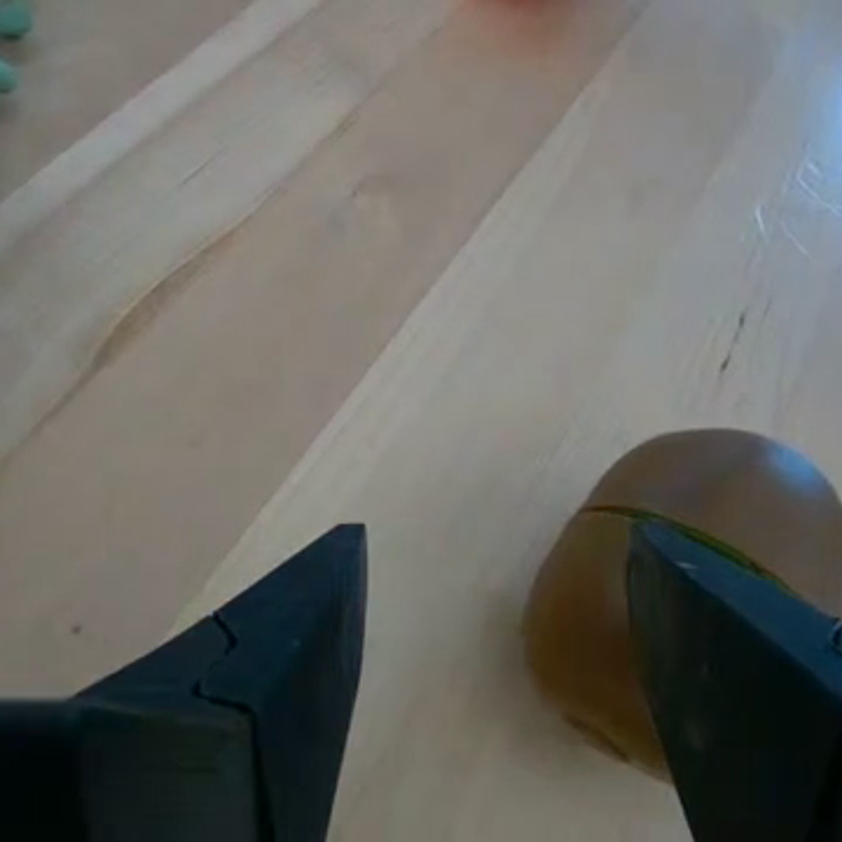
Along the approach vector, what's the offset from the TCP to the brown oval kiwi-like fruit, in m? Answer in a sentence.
It's 0.029 meters.

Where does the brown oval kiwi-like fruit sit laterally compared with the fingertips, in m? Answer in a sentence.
I'd say 0.045 meters right.

